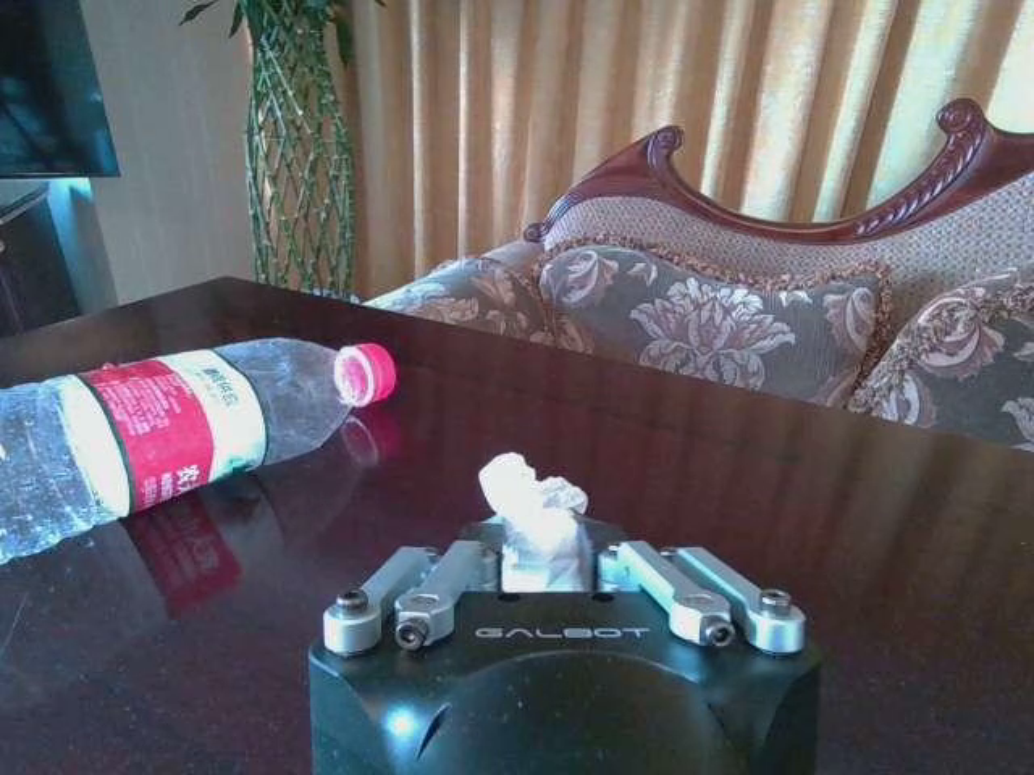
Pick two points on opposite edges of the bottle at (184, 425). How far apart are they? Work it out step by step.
Real span ~ 5.7 cm
Edge pixels: (163, 357), (203, 483)
Apparent span = sqrt((203 - 163)**2 + (483 - 357)**2) = 132 px
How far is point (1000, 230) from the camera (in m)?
1.197
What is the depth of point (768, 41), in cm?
174.8
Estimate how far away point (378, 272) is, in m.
2.664
